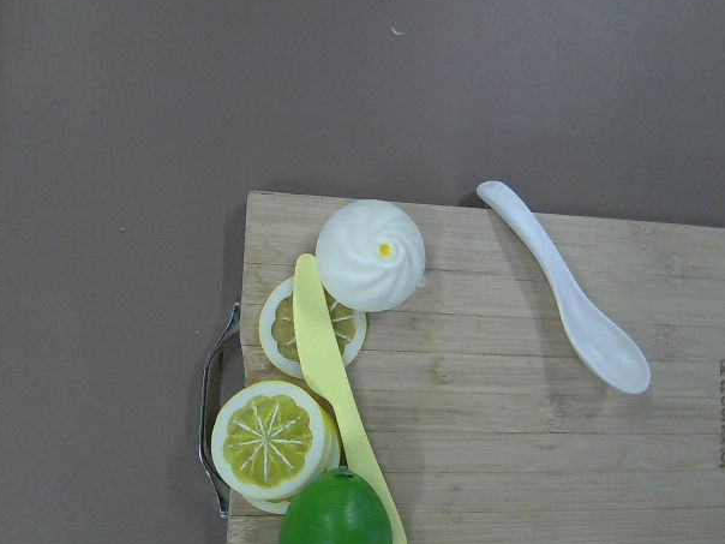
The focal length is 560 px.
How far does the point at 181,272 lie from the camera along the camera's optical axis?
0.991 feet

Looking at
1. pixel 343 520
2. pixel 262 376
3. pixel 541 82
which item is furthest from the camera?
pixel 541 82

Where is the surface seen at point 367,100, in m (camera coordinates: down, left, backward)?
(-0.101, -0.003, -0.329)

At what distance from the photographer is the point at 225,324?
0.992 ft

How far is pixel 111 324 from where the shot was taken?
29.4 cm

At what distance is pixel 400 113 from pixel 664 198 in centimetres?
18.2

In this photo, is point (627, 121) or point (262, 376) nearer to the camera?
point (262, 376)

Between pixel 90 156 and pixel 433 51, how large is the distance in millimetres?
206

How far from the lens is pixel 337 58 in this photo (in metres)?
0.328

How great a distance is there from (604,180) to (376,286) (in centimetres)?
18.1

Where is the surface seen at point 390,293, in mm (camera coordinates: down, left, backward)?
(11, -14, -274)

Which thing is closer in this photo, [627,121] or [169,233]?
[169,233]

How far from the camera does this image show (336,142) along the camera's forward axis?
32.4cm

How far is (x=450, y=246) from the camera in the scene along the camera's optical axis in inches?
11.94

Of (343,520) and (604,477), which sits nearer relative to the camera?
(343,520)

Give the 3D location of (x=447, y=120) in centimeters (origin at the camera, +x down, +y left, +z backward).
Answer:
(-9.1, -5.1, -33.8)

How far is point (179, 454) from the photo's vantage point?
0.967 ft

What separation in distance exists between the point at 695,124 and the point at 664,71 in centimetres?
4.1

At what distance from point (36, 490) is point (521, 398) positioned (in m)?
0.258

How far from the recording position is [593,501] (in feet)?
1.014

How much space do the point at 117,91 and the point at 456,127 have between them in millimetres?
194

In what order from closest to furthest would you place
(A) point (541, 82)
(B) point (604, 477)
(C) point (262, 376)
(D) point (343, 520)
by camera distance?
1. (D) point (343, 520)
2. (C) point (262, 376)
3. (B) point (604, 477)
4. (A) point (541, 82)

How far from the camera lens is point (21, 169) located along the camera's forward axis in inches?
11.43
